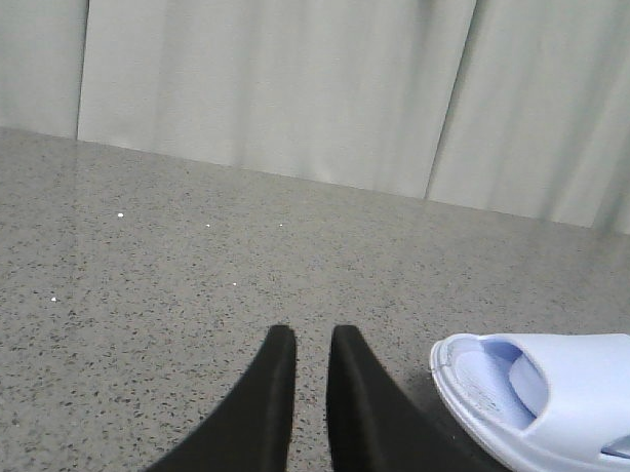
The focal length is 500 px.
[INFO] d(the surface at x=363, y=65, the surface at x=282, y=451) (mm): 576
[INFO] which nearer the surface at x=132, y=445 or the surface at x=157, y=84: surface at x=132, y=445
[INFO] the surface at x=363, y=65 depth estimate (mm): 596
[INFO] 3D dist the surface at x=29, y=65 to the surface at x=167, y=125 (mm): 151
[INFO] the surface at x=29, y=65 z distance from camera (mm): 538
[INFO] viewer distance to the surface at x=227, y=59 (mm): 569
[INFO] depth at the surface at x=282, y=451 (mm): 72
